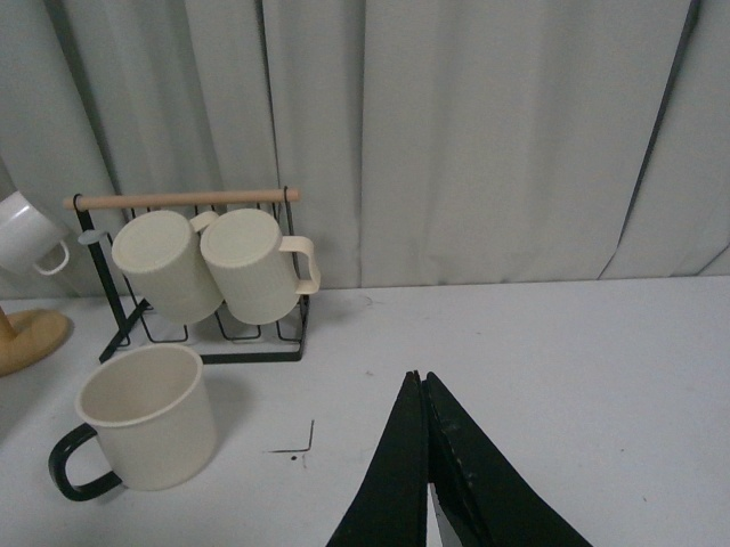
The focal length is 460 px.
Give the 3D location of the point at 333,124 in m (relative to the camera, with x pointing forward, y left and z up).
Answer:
(0.502, 0.035, 0.171)

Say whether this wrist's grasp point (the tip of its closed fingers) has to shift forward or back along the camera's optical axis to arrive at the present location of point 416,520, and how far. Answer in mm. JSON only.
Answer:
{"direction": "back", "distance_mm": 40}

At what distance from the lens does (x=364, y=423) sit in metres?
0.435

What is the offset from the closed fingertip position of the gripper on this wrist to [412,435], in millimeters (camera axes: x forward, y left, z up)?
(-24, 0, -4)

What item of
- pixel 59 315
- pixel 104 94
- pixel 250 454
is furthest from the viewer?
pixel 59 315

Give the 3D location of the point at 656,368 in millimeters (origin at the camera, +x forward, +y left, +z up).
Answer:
(498, -322, -99)

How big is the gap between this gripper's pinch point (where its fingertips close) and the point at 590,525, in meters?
0.337

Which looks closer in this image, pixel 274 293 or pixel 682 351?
pixel 274 293

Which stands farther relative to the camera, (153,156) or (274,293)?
(153,156)

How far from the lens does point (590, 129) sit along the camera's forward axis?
0.515 meters

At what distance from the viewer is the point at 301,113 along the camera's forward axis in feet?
1.609

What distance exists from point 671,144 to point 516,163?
17.7 cm

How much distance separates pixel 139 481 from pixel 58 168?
36.6cm

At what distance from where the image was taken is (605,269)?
642 millimetres

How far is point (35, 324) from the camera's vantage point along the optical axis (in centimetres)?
57.3

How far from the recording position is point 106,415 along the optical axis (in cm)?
36.3

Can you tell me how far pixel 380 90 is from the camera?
48.2cm

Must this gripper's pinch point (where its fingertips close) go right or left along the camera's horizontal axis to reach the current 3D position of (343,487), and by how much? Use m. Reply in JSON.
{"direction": "left", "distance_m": 0.026}

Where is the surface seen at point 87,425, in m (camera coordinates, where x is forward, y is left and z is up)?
(0.337, 0.208, -0.110)

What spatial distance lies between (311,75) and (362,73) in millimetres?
53

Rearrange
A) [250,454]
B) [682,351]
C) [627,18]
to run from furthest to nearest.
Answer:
[682,351] > [627,18] > [250,454]

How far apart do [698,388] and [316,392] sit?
400mm

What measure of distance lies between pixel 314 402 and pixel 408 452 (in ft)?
1.322

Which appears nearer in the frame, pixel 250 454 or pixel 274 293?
pixel 250 454

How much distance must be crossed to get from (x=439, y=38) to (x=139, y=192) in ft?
1.266

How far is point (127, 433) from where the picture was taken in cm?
32.8

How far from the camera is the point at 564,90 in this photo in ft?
1.615
